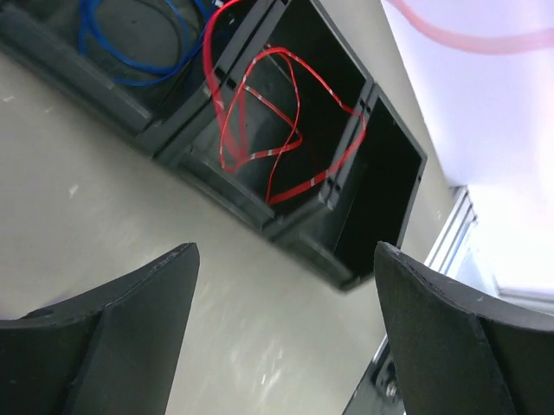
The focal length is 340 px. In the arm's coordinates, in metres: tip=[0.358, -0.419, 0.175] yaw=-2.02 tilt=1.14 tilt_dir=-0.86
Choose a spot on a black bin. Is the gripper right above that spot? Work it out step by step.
Black bin: at (335, 244)
Where the gripper would land: (158, 249)
Error right in the image ≈ 0.206 m
Error up in the image ≈ 0.005 m
Image right, in the arm's axes = (cos(yaw), sin(yaw)) = (cos(-2.02), sin(-2.02)) = (-0.434, -0.901)
Image up, in the arm's axes = (-sin(yaw), cos(yaw)) = (0.901, -0.434)
Move = error right * image right + error up * image up = 0.206 * (-0.434, -0.901) + 0.005 * (0.901, -0.434) = (-0.085, -0.188) m
Goal = tip + move = (0.358, -0.419) + (-0.085, -0.188) = (0.273, -0.607) m
Distance to move = sqrt((-0.085)^2 + (-0.188)^2) = 0.206 m
Lined up (within 0.02 m)? 0.206 >= 0.02, so no
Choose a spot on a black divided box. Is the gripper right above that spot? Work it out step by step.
Black divided box: at (39, 29)
Where the gripper would land: (158, 249)
Error right in the image ≈ -0.089 m
Error up in the image ≈ 0.121 m
Image right, in the arm's axes = (cos(yaw), sin(yaw)) = (cos(-2.02), sin(-2.02)) = (-0.434, -0.901)
Image up, in the arm's axes = (-sin(yaw), cos(yaw)) = (0.901, -0.434)
Move = error right * image right + error up * image up = -0.089 * (-0.434, -0.901) + 0.121 * (0.901, -0.434) = (0.148, 0.028) m
Goal = tip + move = (0.358, -0.419) + (0.148, 0.028) = (0.506, -0.391) m
Distance to move = sqrt(0.148^2 + 0.028^2) = 0.151 m
Lined up (within 0.02 m)? 0.151 >= 0.02, so no
